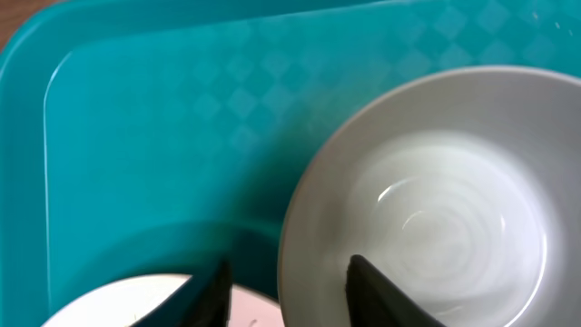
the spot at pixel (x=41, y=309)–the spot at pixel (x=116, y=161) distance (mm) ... 86
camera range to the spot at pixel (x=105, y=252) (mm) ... 150
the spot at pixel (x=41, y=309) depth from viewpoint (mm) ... 152
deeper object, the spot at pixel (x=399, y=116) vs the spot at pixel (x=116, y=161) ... spot at pixel (x=116, y=161)
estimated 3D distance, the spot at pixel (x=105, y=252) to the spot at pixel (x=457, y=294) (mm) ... 168
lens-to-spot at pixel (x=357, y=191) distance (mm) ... 125
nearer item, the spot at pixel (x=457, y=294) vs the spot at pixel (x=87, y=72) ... spot at pixel (x=457, y=294)
